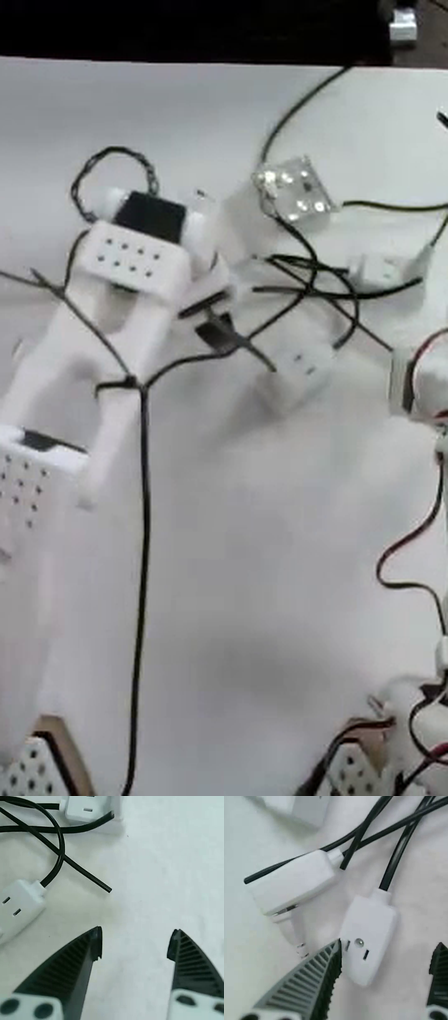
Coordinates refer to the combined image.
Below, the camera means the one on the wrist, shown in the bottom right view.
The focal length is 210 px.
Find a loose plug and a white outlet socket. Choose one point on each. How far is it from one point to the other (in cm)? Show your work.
Loose plug: pixel (293, 882), depth ≈ 11.8 cm
White outlet socket: pixel (367, 931), depth ≈ 11.8 cm
Gap in the image plane ≈ 5.0 cm
Depth gap = 11.8 - 11.8 = 0.0 cm
Straight-line distance = √(gap in the image plane² + depth gap²) = √(5.0² + 0.0²) = 5.0 cm
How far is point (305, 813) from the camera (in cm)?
12.4
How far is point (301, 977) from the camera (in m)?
0.09
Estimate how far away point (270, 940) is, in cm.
16.1
